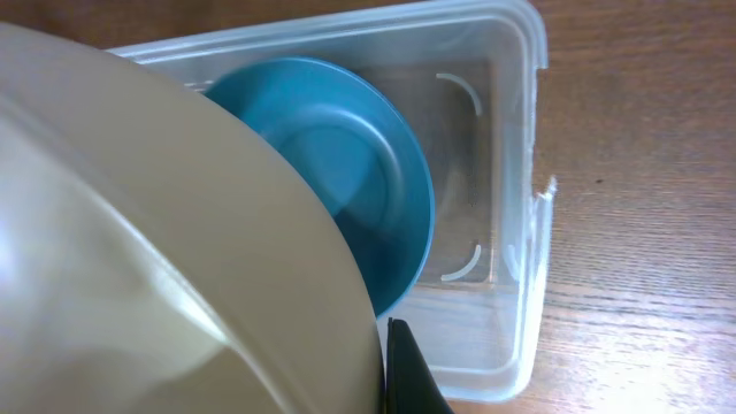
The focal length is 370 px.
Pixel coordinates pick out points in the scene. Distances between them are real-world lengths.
point-to-point distance point (386, 48)–point (127, 33)	21.8 cm
depth of point (127, 33)	30.2 cm
distance camera to point (446, 174)	26.3 cm
range point (489, 304) to point (446, 174)	10.4 cm
point (386, 48) distance from viewpoint	25.2 cm
lens-to-point (338, 48) distance	26.0 cm
more remote of point (583, 143) and point (489, 304)	Point (489, 304)
point (338, 48) ↔ point (360, 207) distance	11.4 cm
